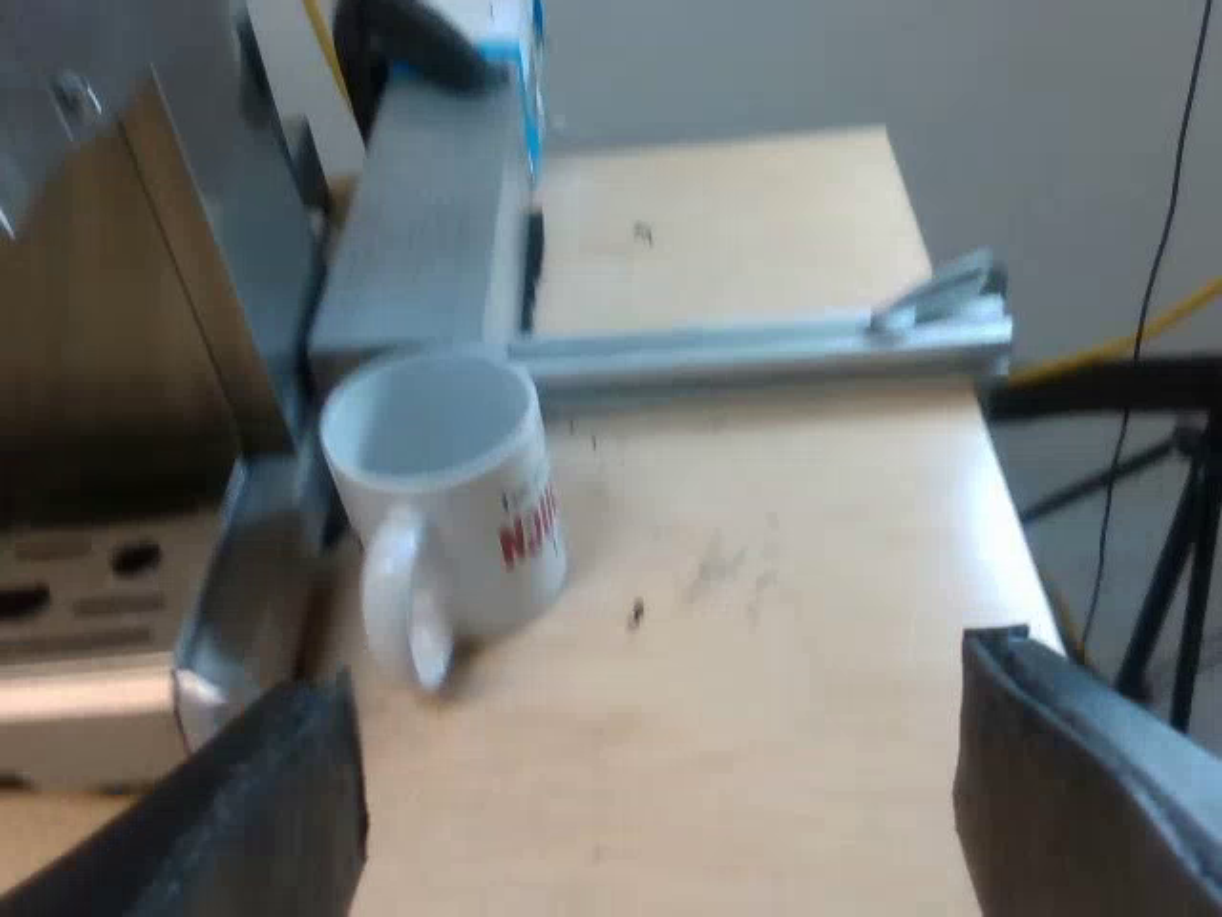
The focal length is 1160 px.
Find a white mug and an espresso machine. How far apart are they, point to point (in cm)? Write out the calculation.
White mug: at (434, 447), depth ≈ 47.4 cm
Espresso machine: at (167, 497), depth ≈ 46.5 cm
Offset in the image plane ≈ 10.6 cm
Depth offset = 47.4 − 46.5 = 0.9 cm
Distance = √(offset in the image plane² + depth offset²) = √(10.6² + 0.9²) = 10.6 cm
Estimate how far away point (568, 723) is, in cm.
43.6
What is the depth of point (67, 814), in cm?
42.8
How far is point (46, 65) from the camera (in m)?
0.319
